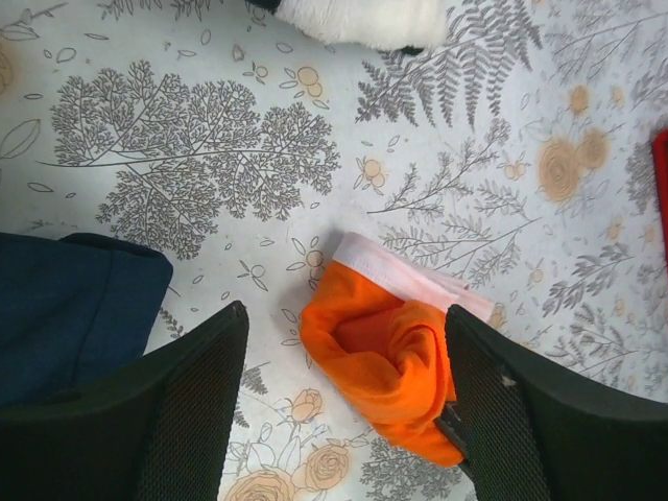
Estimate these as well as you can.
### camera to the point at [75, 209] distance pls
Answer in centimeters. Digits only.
19.8

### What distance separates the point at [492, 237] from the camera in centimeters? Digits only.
29.3

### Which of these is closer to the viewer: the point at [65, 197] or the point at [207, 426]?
point at [207, 426]

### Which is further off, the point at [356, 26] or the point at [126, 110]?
point at [126, 110]

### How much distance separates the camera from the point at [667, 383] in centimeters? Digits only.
38.4

